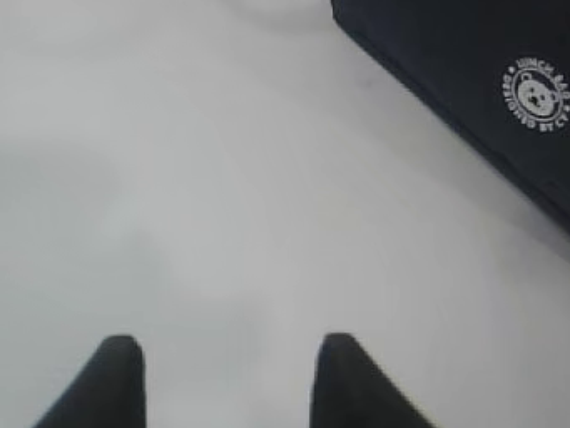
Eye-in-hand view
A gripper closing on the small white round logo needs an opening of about 3.4 cm.
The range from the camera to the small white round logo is 35.3 cm.
